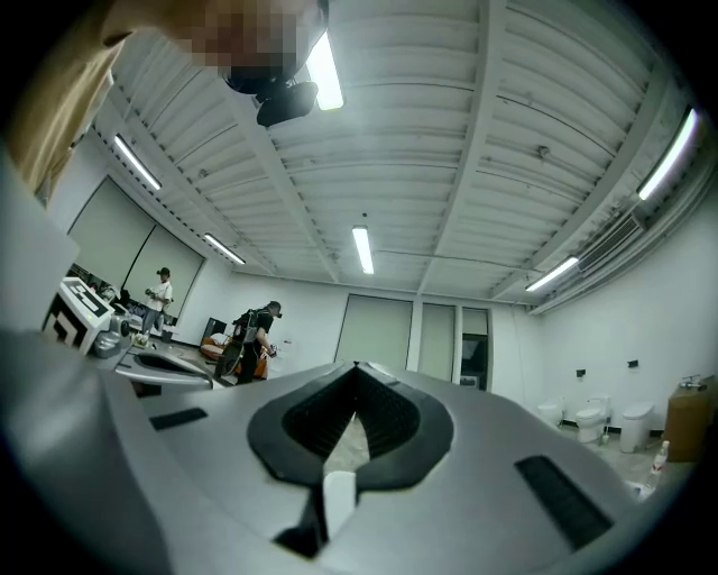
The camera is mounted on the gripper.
[request] What's the depth of the surface at (332, 185) in this frame? (Unit: m) Reply in plain English.
[reply] Looks like 1.81 m.
[request] need distance the surface at (393, 211) to the surface at (435, 238)
(Unit: m) Reply in plain English.
[reply] About 0.78 m apart.
[request] What's the distance from my viewpoint to the surface at (504, 304)? (Unit: m) Reply in plain English.
[reply] About 3.32 m from the camera.
